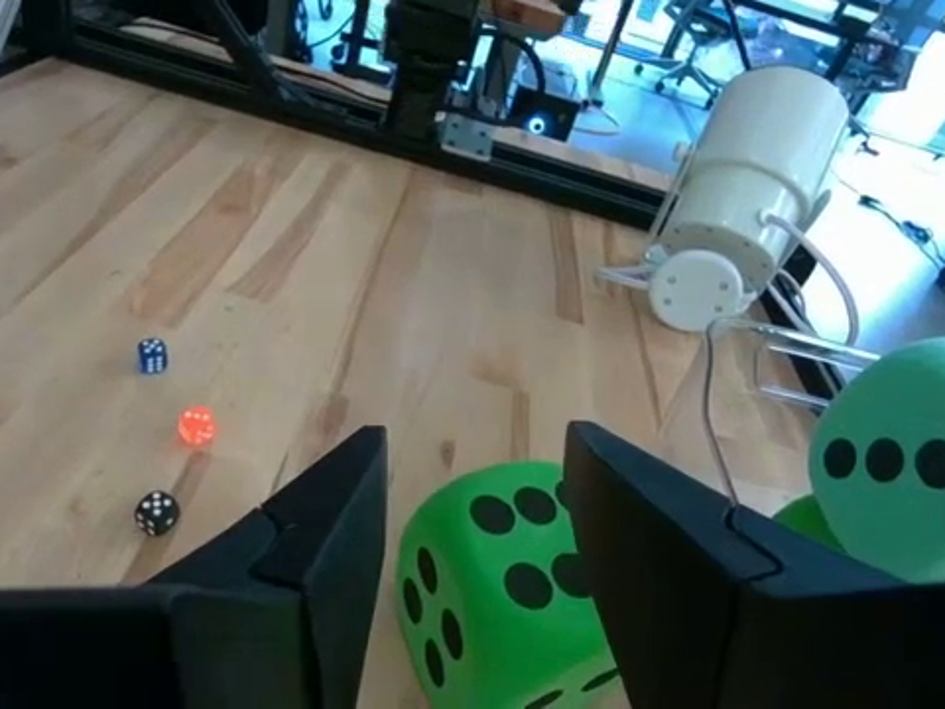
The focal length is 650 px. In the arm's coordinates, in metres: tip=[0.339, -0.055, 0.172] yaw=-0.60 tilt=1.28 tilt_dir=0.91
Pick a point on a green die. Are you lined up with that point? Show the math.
Green die: pixel (499, 613)
Going straight down, the gripper lands: below the image
Gap right in the image ≈ 0.037 m
Gap up in the image ≈ 0.038 m
Image right, in the arm's axes = (cos(yaw), sin(yaw)) = (cos(-0.60), sin(-0.60)) = (0.825, -0.565)
Image up, in the arm's axes = (-sin(yaw), cos(yaw)) = (0.565, 0.825)
Move = gap right × image right + gap up × image up = 0.037 × (0.825, -0.565) + 0.038 × (0.565, 0.825) = (0.052, 0.010) m
Target = tip + move = (0.339, -0.055) + (0.052, 0.010) = (0.391, -0.045) m
Length of the move = √(0.052² + 0.010²) = 0.053 m
Lined up (within 0.02 m)? 0.053 ≥ 0.02, so no
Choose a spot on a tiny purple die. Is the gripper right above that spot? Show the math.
Tiny purple die: pixel (152, 353)
Going straight down, the gripper lands: below the image
Gap right in the image ≈ -0.127 m
Gap up in the image ≈ 0.200 m
Image right, in the arm's axes = (cos(yaw), sin(yaw)) = (cos(-0.60), sin(-0.60)) = (0.825, -0.565)
Image up, in the arm's axes = (-sin(yaw), cos(yaw)) = (0.565, 0.825)
Move = gap right × image right + gap up × image up = -0.127 × (0.825, -0.565) + 0.200 × (0.565, 0.825) = (0.008, 0.237) m
Target = tip + move = (0.339, -0.055) + (0.008, 0.237) = (0.347, 0.182) m
Length of the move = √(0.008² + 0.237²) = 0.237 m
Lined up (within 0.02 m)? 0.237 ≥ 0.02, so no
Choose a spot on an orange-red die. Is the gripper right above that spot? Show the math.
Orange-red die: pixel (197, 430)
Going straight down, the gripper lands: below the image
Gap right in the image ≈ -0.090 m
Gap up in the image ≈ 0.155 m
Image right, in the arm's axes = (cos(yaw), sin(yaw)) = (cos(-0.60), sin(-0.60)) = (0.825, -0.565)
Image up, in the arm's axes = (-sin(yaw), cos(yaw)) = (0.565, 0.825)
Move = gap right × image right + gap up × image up = -0.090 × (0.825, -0.565) + 0.155 × (0.565, 0.825) = (0.013, 0.179) m
Target = tip + move = (0.339, -0.055) + (0.013, 0.179) = (0.352, 0.124) m
Length of the move = √(0.013² + 0.179²) = 0.179 m
Lined up (within 0.02 m)? 0.179 ≥ 0.02, so no
